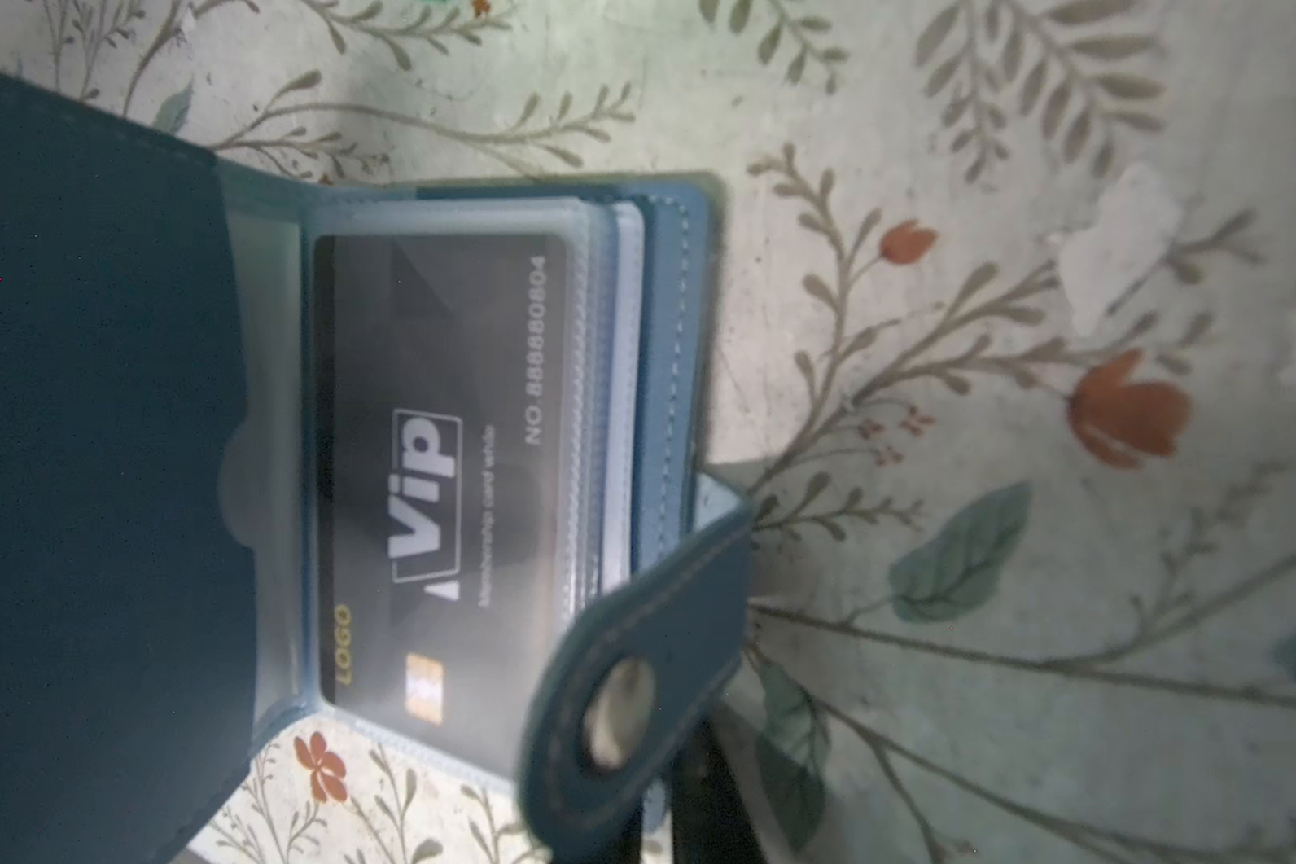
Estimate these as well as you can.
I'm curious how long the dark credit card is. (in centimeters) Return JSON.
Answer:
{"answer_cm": 8.7}
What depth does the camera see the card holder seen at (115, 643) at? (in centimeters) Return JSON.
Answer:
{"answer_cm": 7.9}
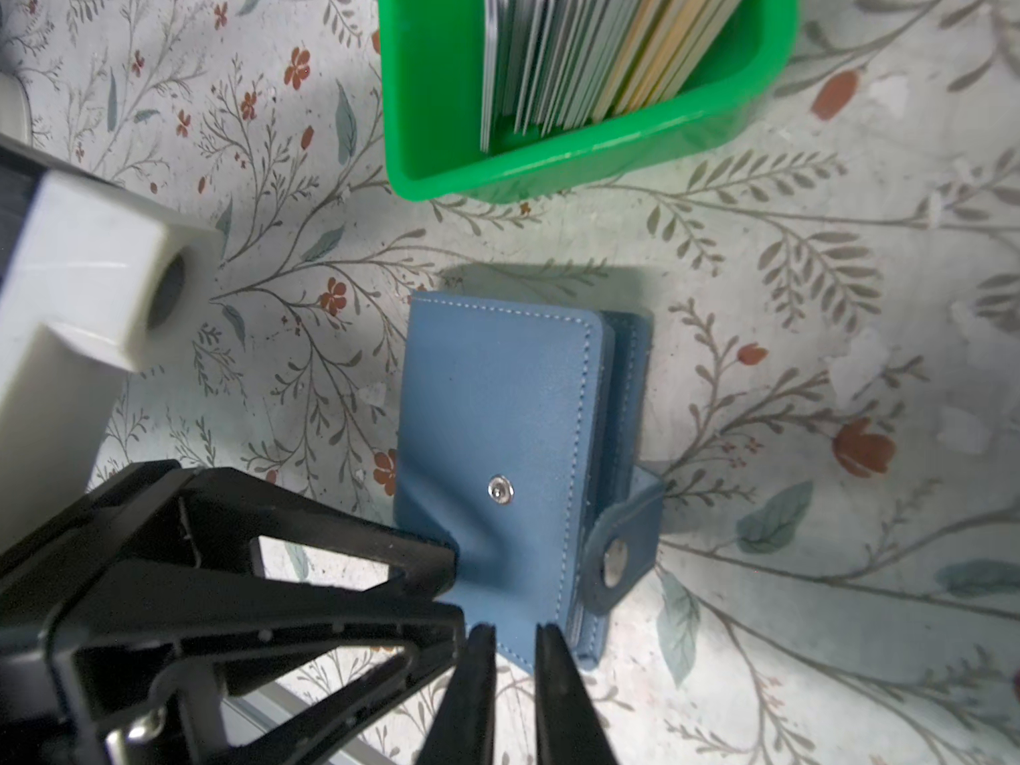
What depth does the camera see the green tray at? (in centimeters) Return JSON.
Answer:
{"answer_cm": 13.0}
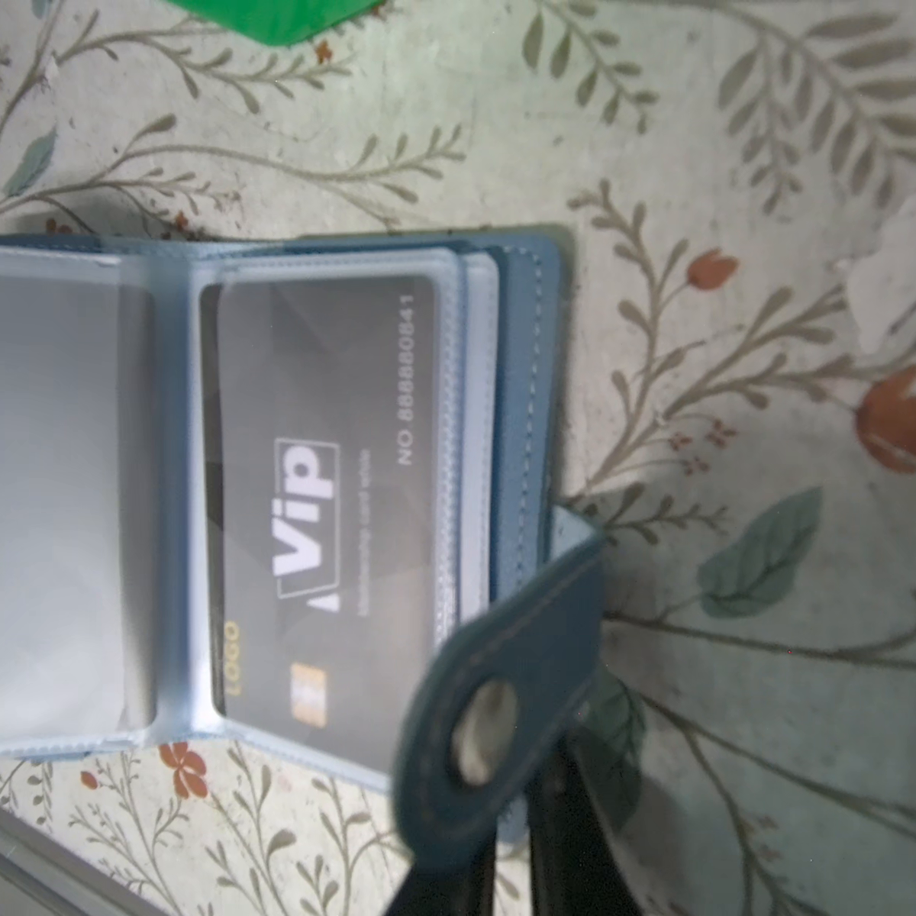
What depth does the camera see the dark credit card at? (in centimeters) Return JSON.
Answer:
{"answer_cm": 9.2}
